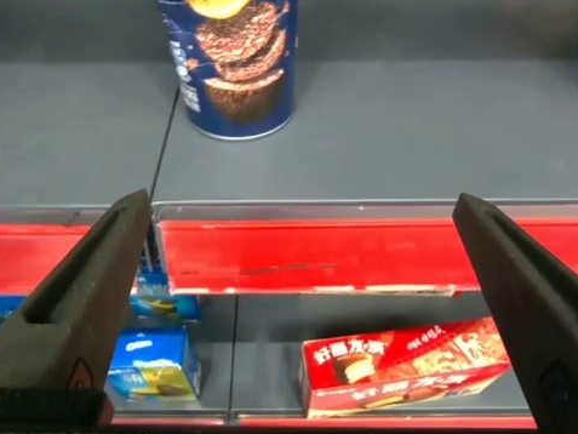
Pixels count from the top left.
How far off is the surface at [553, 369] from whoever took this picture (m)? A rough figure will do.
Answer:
0.08
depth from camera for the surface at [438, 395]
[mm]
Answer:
515
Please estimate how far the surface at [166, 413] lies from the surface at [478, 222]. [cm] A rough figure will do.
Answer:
53
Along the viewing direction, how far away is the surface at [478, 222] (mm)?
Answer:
110
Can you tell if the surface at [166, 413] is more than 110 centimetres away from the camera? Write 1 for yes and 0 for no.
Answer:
0
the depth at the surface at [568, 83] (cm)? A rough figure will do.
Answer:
27
